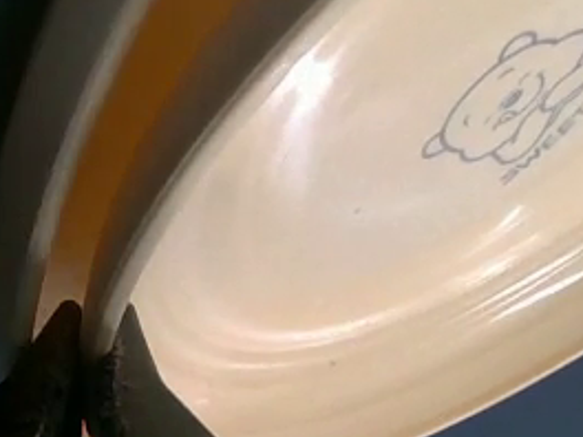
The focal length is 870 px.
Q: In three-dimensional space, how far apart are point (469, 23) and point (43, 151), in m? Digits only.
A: 0.075
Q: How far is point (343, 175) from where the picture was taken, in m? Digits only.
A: 0.165
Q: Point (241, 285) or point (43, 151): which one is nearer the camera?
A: point (43, 151)
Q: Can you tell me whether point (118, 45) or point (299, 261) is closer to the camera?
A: point (118, 45)
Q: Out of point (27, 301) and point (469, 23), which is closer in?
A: point (27, 301)
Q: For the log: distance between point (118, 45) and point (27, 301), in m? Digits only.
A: 0.043
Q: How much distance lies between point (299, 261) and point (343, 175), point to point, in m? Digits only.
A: 0.022
